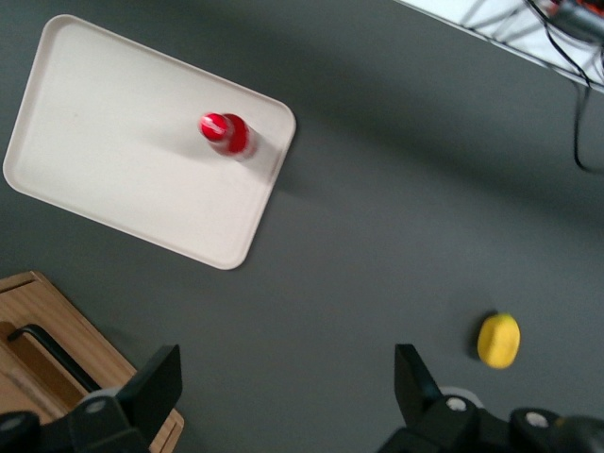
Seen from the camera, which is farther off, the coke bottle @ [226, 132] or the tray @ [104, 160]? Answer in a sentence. Comparing the coke bottle @ [226, 132] with the tray @ [104, 160], the object at greater depth is the tray.
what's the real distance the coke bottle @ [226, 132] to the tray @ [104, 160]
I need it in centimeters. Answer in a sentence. The vector from the coke bottle @ [226, 132] to the tray @ [104, 160] has a length of 25.0 centimeters.
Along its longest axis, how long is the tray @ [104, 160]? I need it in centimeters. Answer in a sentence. From one end to the other, the tray @ [104, 160] is roughly 38.8 centimeters.
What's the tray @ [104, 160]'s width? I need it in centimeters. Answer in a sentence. The tray @ [104, 160] is roughly 26.8 centimeters across.
